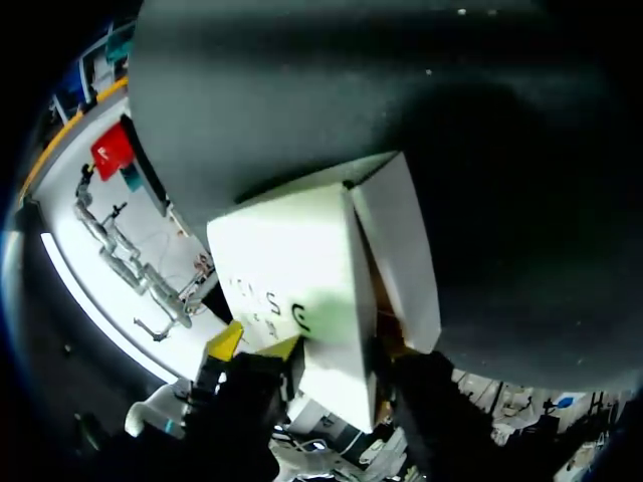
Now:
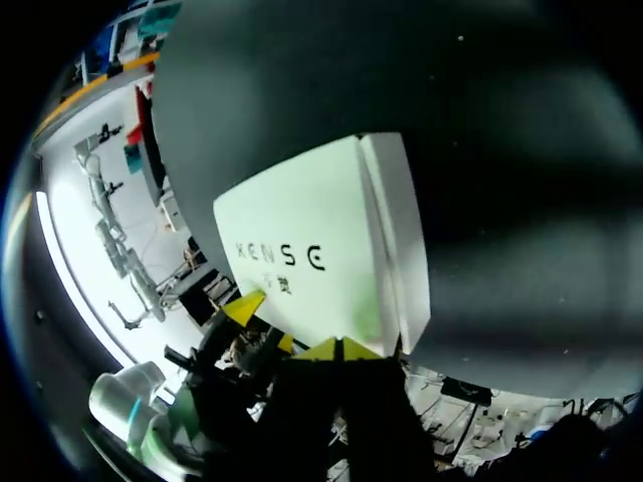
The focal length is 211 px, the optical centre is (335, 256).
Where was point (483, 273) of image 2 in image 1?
[498, 292]
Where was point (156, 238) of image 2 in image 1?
[170, 247]
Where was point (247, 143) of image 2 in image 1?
[233, 165]
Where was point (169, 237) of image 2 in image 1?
[183, 243]
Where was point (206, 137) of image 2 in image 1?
[192, 158]
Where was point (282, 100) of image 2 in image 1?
[256, 119]
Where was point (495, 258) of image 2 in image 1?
[511, 280]
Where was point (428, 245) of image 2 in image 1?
[439, 267]
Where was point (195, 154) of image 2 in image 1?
[187, 174]
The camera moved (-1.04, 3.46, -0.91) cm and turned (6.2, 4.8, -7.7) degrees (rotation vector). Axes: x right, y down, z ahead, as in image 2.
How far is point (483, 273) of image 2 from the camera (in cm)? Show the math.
Match in image 1: (498, 292)
Lens distortion: too large to triangulate
Depth: about 11.3 cm
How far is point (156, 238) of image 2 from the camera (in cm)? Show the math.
Match in image 1: (170, 247)
Lens distortion: too large to triangulate
Depth: about 211.1 cm
